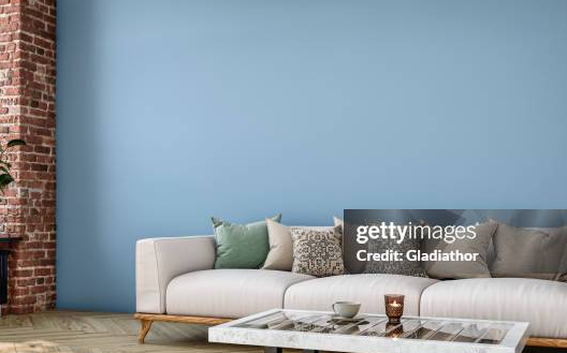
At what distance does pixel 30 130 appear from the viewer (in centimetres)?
604

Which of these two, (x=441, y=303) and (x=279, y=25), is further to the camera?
(x=279, y=25)

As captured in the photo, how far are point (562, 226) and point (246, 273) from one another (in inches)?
78.4

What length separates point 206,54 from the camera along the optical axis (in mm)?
5805

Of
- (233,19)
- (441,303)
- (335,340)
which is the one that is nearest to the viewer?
(335,340)

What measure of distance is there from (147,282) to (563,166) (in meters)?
2.81

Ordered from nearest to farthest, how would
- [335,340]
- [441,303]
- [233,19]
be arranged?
[335,340]
[441,303]
[233,19]

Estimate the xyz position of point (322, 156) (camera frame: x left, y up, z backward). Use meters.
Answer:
(-0.29, 0.15, -5.43)

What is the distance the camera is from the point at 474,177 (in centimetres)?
501

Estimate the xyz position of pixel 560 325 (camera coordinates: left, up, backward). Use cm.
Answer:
(-143, -77, -379)

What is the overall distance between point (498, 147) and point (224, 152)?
2.05m

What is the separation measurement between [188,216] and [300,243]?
130cm

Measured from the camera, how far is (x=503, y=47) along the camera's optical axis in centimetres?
497

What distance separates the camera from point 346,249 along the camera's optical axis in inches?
193

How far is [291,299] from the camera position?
14.1 feet

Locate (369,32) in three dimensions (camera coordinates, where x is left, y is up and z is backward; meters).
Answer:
(-0.63, 1.05, -5.33)

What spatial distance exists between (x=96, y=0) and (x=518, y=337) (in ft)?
15.3

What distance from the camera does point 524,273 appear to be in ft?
14.5

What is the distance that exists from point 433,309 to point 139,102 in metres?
3.14

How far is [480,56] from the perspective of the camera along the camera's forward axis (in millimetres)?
5026

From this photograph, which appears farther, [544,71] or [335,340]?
[544,71]

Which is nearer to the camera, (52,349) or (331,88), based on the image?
(52,349)

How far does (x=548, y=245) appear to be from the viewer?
14.4 feet
